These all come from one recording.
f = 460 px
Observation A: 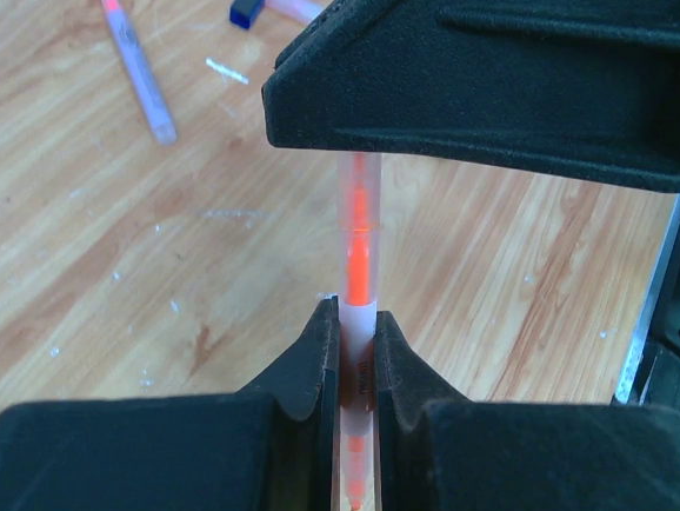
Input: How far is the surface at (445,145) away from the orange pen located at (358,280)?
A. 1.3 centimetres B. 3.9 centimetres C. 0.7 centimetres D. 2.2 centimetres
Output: B
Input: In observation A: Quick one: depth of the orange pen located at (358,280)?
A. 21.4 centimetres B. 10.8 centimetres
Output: B
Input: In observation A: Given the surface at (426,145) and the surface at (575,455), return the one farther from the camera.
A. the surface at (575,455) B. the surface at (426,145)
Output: B
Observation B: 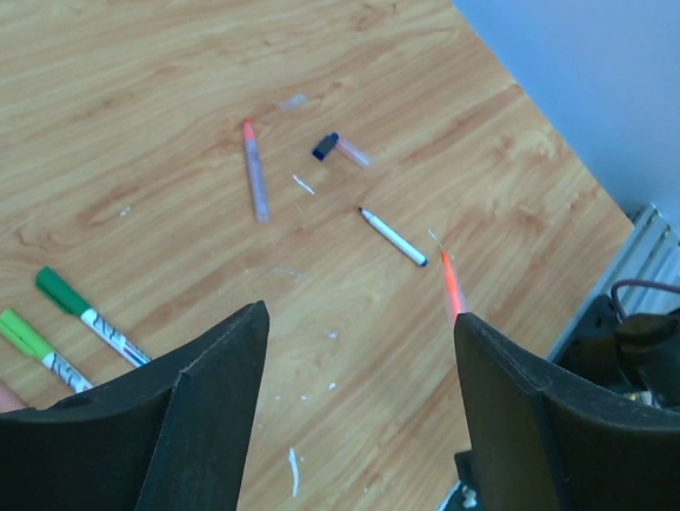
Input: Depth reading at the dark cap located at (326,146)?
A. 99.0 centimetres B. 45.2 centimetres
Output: B
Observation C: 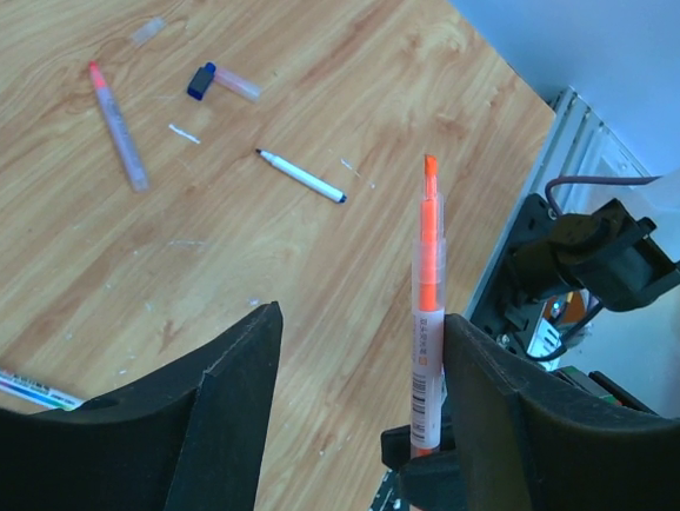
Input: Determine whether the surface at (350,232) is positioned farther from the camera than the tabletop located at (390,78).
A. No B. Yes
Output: A
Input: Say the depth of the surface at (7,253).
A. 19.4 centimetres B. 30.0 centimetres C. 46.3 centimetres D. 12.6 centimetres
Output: B
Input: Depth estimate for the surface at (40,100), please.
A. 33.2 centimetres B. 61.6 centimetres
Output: A
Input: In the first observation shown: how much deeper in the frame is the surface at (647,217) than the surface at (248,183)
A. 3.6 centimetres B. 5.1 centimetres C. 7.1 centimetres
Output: C
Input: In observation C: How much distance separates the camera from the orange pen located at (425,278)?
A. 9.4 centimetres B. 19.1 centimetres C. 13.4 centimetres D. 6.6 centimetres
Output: C
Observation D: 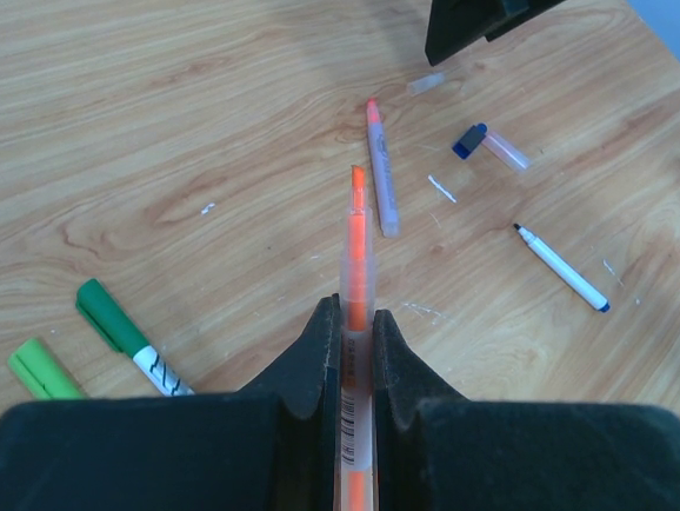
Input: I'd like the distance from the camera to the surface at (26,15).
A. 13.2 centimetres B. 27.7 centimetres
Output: B
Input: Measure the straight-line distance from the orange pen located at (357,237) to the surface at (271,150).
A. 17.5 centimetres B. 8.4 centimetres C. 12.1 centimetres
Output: A
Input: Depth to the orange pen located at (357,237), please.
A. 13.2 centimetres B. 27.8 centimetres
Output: A
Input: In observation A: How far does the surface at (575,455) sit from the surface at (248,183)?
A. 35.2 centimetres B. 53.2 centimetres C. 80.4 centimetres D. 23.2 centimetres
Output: D
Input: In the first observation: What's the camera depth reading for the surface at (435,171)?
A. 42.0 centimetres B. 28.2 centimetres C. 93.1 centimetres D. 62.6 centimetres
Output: B
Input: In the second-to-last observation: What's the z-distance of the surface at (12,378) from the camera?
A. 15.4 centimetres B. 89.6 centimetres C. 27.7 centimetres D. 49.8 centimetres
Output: C
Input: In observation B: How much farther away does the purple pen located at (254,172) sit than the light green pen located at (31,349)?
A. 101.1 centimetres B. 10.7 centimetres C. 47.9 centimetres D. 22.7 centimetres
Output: B
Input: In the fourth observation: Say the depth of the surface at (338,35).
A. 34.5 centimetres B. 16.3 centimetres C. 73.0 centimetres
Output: A
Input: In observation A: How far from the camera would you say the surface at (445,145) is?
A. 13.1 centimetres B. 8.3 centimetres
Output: B
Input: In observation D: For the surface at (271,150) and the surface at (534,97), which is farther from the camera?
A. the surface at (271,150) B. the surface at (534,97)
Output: B
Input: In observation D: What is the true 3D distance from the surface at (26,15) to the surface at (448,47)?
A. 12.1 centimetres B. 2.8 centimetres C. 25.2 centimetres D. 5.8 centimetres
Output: C
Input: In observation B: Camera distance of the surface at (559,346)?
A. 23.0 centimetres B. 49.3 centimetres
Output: B
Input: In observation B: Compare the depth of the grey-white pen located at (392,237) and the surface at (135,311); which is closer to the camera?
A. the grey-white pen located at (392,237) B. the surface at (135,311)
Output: B
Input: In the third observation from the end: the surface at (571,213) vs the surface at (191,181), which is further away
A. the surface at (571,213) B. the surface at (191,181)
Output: A
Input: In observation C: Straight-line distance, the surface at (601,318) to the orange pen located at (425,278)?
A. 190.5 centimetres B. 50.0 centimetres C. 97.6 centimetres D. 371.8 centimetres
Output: B
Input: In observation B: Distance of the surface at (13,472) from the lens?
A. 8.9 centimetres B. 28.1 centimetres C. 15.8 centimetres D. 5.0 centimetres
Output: D
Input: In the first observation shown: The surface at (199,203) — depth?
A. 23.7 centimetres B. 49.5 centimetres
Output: A
